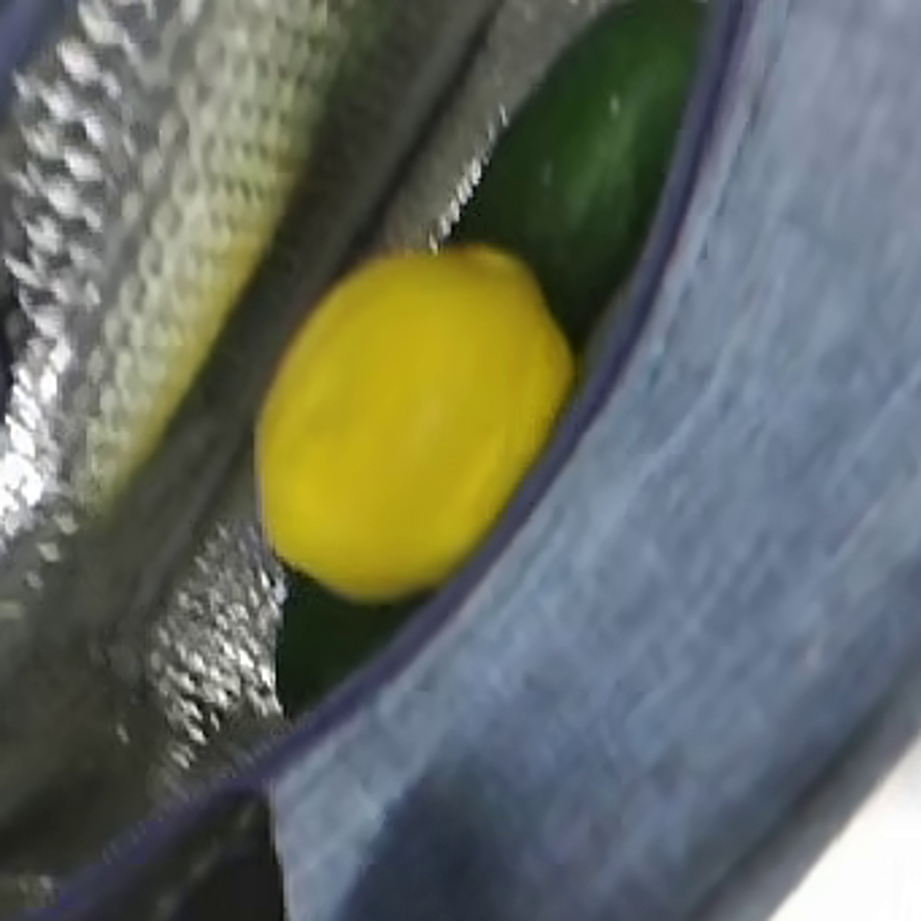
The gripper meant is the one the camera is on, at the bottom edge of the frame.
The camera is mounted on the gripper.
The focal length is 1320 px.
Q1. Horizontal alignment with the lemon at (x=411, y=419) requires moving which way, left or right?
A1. left

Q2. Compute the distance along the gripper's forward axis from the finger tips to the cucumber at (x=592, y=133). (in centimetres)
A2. 14.5 centimetres

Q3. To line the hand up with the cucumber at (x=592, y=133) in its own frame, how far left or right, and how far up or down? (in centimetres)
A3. left by 0.1 centimetres, up by 5.1 centimetres

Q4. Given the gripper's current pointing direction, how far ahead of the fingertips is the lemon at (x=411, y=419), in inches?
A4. 4.1 inches

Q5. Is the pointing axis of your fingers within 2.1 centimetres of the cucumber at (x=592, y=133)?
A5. no

